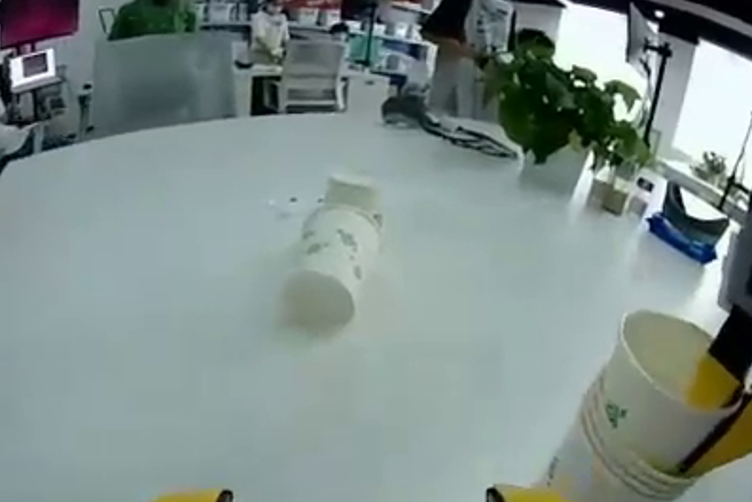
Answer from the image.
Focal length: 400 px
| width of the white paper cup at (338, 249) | 5.0 centimetres |
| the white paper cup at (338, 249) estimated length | 10.5 centimetres |
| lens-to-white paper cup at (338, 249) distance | 29.5 centimetres |
